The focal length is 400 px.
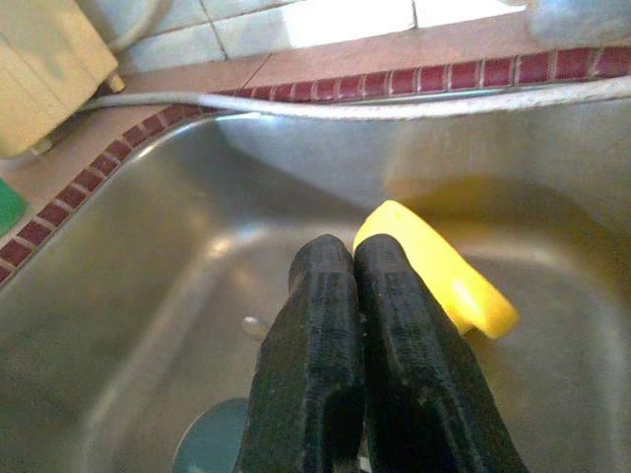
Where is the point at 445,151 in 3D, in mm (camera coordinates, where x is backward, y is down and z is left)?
(-263, -54, -86)

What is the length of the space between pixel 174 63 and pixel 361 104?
0.794 feet

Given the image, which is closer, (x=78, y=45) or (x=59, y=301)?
(x=59, y=301)

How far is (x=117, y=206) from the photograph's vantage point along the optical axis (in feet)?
1.080

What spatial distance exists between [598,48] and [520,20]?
0.203 ft

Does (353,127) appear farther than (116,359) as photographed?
No

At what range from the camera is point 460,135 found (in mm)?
249

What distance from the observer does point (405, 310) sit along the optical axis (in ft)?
0.220

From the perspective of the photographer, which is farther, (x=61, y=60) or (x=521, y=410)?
(x=61, y=60)

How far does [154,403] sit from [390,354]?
334 millimetres

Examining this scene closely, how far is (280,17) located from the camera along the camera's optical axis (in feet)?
1.099

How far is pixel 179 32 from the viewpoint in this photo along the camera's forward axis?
381 millimetres

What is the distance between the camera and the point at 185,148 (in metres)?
0.345

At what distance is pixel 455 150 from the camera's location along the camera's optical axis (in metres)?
0.259

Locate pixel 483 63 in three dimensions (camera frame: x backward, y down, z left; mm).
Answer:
(-241, -103, -103)

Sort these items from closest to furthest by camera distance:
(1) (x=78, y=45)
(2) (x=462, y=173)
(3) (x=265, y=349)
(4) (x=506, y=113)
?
(3) (x=265, y=349) → (4) (x=506, y=113) → (2) (x=462, y=173) → (1) (x=78, y=45)

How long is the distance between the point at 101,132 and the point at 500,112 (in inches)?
12.89

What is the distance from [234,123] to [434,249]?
0.625 ft

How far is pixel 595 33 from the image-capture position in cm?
21.3

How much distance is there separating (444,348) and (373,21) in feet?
1.014

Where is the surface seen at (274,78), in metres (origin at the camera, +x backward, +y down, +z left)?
(-0.326, -0.127, 0.033)

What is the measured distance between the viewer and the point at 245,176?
1.189ft

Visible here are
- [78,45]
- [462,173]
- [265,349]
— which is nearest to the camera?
[265,349]
